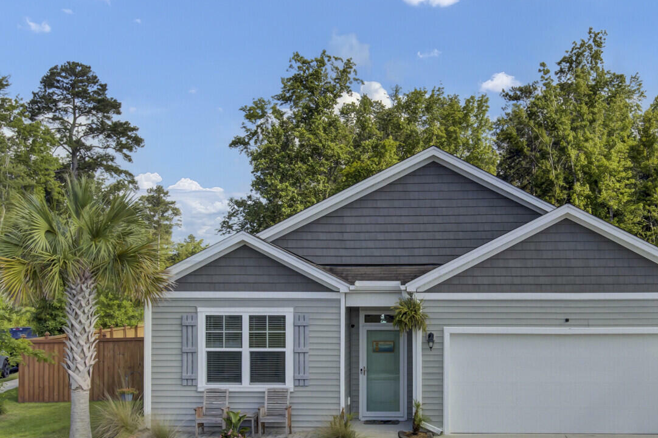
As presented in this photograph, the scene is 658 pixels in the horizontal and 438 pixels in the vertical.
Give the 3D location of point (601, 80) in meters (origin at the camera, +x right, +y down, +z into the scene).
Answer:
(12.26, -6.27, 28.82)

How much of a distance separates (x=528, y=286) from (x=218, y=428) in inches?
252

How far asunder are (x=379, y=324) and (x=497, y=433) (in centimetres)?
326

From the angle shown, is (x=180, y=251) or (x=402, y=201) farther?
(x=180, y=251)

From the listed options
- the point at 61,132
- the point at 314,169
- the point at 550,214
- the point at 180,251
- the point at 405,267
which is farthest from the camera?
the point at 61,132

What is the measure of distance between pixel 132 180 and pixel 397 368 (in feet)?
138

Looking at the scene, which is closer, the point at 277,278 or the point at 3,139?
the point at 277,278

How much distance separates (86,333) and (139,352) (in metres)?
5.77

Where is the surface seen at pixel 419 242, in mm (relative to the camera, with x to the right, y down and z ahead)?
(2073, 543, 14880)

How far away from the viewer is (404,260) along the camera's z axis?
48.6 ft

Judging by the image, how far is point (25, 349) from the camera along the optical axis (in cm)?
1585

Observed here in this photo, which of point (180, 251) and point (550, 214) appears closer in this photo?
point (550, 214)

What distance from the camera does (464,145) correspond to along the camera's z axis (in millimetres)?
29935

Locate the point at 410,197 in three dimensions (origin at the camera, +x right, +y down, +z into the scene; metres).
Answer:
(1.88, -0.48, 15.05)

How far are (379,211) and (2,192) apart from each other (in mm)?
33621

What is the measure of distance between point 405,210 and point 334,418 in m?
5.80

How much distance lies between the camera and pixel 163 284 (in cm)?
1259

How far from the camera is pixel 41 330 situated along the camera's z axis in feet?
66.5

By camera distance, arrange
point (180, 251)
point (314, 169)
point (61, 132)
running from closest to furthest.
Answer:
point (314, 169) → point (180, 251) → point (61, 132)

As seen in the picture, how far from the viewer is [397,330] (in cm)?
1338

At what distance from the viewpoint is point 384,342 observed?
13.5m

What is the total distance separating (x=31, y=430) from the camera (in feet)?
43.8

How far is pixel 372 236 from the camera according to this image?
49.4 ft
